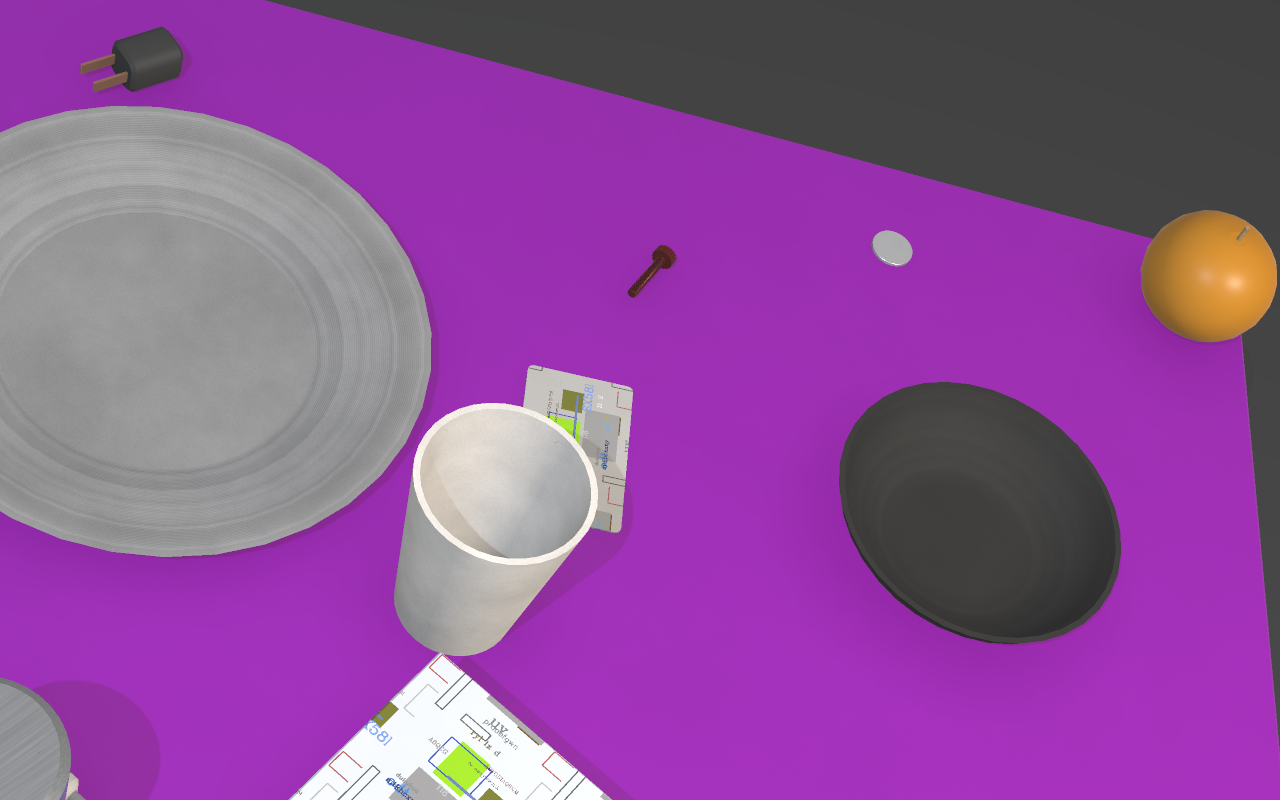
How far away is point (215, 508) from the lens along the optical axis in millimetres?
975

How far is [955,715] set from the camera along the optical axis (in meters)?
1.039

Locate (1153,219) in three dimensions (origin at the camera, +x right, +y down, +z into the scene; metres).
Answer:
(0.538, -0.189, 2.302)

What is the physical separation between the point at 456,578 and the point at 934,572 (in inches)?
10.82

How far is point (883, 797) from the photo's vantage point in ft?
3.292

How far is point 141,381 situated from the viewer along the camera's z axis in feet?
3.318

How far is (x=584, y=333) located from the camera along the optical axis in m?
1.104

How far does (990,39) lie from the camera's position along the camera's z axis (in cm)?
238.8

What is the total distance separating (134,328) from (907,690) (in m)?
0.401

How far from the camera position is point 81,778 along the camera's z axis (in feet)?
2.960

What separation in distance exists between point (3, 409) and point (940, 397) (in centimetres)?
45.4

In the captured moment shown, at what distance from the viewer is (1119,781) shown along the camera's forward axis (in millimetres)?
1044

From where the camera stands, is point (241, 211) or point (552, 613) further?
point (241, 211)

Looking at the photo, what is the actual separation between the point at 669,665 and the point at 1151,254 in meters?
0.381

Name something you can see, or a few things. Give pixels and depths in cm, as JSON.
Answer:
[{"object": "coin", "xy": [892, 248], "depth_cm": 119.4}, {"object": "cup", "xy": [494, 509], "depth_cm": 98.5}]

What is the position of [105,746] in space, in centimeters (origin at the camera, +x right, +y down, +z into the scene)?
(-22.2, 14.4, 91.3)

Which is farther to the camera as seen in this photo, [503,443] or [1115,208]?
[1115,208]

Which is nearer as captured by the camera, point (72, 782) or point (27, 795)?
point (27, 795)
